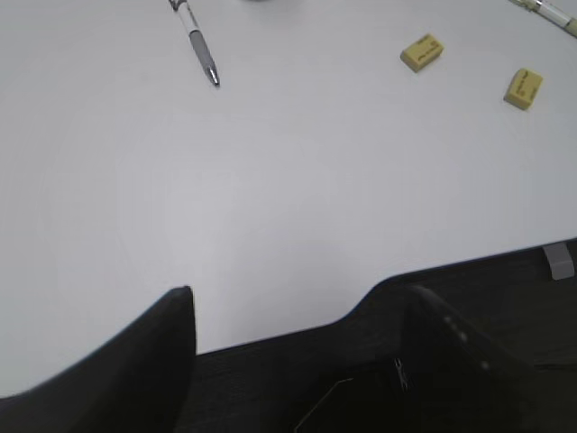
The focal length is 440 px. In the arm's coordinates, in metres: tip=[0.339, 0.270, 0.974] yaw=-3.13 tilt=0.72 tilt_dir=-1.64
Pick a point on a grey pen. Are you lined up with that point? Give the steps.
Grey pen: pixel (196, 36)
Where the gripper would land if it went straight down: (261, 356)
Error right in the picture ≈ -0.072 m
Error up in the picture ≈ 0.258 m
Picture right, in the arm's axes = (cos(yaw), sin(yaw)) = (cos(-3.13), sin(-3.13)) = (-1.000, -0.012)
Picture up, in the arm's axes = (-sin(yaw), cos(yaw)) = (0.012, -1.000)
Move = error right * picture right + error up * picture up = -0.072 * (-1.000, -0.012) + 0.258 * (0.012, -1.000) = (0.075, -0.257) m
New position = tip + move = (0.339, 0.270) + (0.075, -0.257) = (0.414, 0.013) m
Distance to move = sqrt(0.075^2 + (-0.257)^2) = 0.268 m
Lined up (within 0.02 m)? 0.268 >= 0.02, so no
